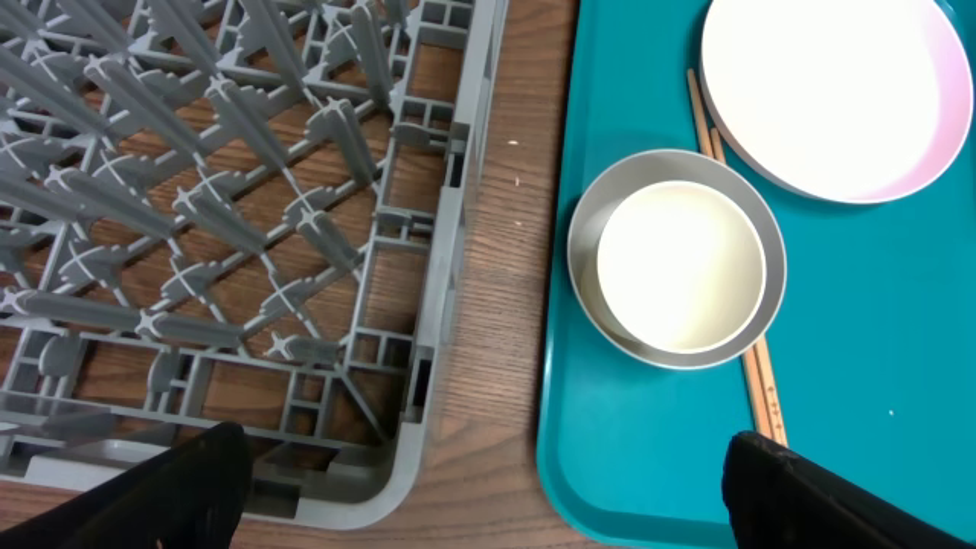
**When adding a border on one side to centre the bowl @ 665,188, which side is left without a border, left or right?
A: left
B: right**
A

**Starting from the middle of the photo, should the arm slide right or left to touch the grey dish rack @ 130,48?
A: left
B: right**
A

